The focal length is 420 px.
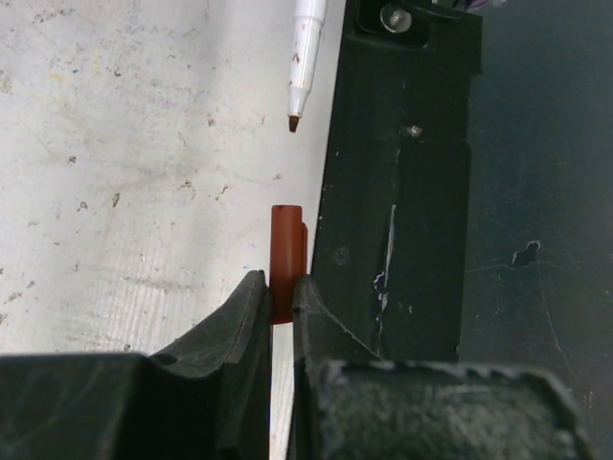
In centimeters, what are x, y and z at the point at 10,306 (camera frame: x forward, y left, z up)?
(28.3, 20.8, -5.3)

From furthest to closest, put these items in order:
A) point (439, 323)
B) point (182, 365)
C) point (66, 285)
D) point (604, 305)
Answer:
point (604, 305) → point (439, 323) → point (66, 285) → point (182, 365)

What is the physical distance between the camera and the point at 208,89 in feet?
1.11

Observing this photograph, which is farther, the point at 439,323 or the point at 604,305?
the point at 604,305

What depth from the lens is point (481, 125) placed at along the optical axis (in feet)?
1.27

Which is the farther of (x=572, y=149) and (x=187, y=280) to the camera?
(x=572, y=149)

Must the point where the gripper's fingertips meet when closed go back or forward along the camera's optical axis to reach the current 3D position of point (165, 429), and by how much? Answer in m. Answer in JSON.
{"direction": "back", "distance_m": 0.109}

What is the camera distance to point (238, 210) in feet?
1.08

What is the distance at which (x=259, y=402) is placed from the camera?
8.8cm

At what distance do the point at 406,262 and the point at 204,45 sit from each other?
0.25 metres

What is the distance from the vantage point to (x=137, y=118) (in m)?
0.32

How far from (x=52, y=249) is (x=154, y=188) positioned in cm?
8.5

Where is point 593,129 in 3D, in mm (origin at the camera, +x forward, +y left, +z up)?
(415, -285, 99)

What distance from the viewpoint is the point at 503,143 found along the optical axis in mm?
390

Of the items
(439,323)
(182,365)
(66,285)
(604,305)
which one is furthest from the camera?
(604,305)

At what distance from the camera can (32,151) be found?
0.30m

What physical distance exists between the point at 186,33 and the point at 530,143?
0.33m

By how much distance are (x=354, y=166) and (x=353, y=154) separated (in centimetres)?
1.0

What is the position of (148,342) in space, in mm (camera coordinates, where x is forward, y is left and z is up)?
(299, 115, -82)

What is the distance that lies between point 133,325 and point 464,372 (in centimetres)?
30.5

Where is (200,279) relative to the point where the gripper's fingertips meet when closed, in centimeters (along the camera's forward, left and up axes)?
(16.5, 7.2, -1.9)

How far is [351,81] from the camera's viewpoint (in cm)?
36.7

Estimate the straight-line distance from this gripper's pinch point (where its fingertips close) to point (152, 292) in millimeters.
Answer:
190

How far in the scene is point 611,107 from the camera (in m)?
0.42

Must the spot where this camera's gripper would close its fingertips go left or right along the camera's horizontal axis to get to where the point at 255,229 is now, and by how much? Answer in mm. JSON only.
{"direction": "left", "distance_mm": 32}

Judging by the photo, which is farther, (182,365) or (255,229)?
(255,229)

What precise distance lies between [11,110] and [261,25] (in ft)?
0.69
